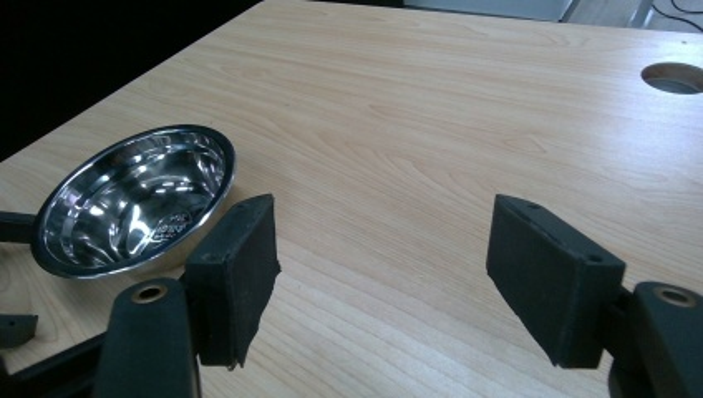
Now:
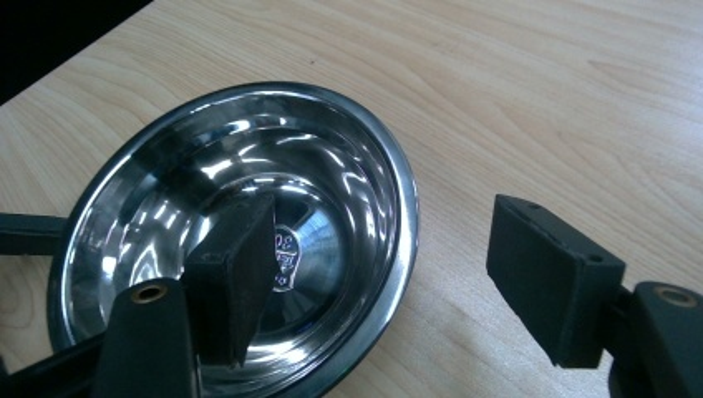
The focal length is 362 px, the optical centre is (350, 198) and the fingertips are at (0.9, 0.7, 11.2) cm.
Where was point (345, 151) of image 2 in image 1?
[216, 162]
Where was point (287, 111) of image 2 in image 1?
[188, 142]
